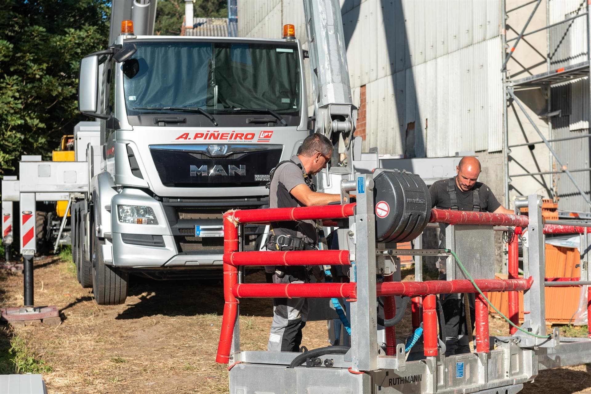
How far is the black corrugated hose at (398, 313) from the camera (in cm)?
764.7
